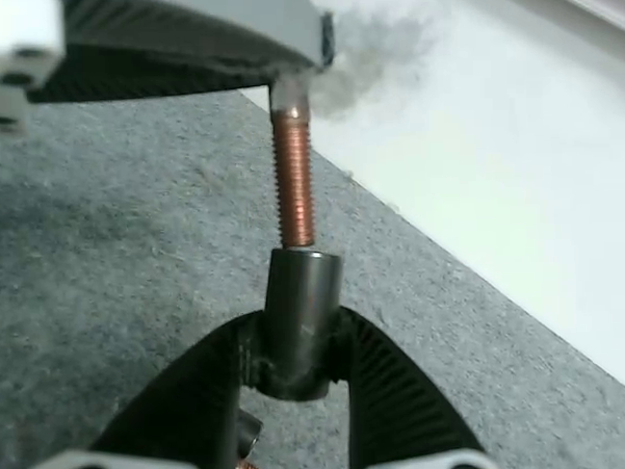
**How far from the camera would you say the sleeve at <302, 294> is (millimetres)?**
Approximately 116 millimetres.

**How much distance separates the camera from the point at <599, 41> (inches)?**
About 14.4 inches from the camera.

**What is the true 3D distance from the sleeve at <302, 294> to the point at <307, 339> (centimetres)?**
Roughly 1.1 centimetres in a straight line.

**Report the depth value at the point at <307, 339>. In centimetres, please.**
Somewhere near 11.6 centimetres.

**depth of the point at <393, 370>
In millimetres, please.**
Depth: 103 millimetres.

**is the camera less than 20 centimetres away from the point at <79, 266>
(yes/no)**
no

